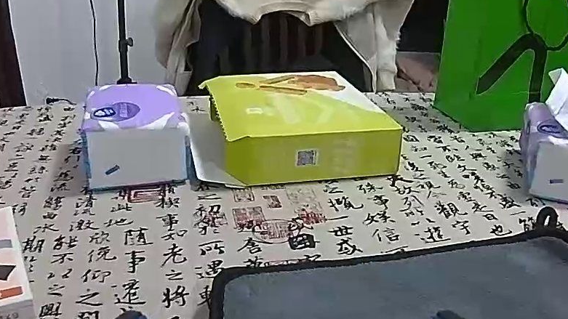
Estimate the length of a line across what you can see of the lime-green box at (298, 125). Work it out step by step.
Physical span ~ 17.0 cm
Edges: (223, 132), (391, 118)
Apparent span = sqrt((391 - 223)**2 + (132 - 118)**2) = 169 px
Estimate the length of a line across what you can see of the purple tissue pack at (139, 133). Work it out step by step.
Physical span ~ 9.9 cm
Edges: (81, 139), (188, 129)
Apparent span = sqrt((188 - 81)**2 + (139 - 129)**2) = 107 px
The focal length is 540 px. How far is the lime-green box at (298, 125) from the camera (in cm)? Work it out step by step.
Distance from the camera = focal length * physical span / apparent span = 540 * 17.0 / 169 = 54.3 cm
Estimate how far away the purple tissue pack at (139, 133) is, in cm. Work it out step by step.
Distance from the camera = focal length * physical span / apparent span = 540 * 9.9 / 107 = 50.0 cm
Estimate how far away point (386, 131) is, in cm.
52.0
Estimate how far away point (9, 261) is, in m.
0.349
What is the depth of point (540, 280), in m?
0.366
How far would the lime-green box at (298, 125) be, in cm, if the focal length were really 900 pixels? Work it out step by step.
Distance from the camera = focal length * physical span / apparent span = 900 * 17.0 / 169 = 90.5 cm
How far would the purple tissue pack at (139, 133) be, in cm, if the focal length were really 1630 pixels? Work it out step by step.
Distance from the camera = focal length * physical span / apparent span = 1630 * 9.9 / 107 = 150.8 cm
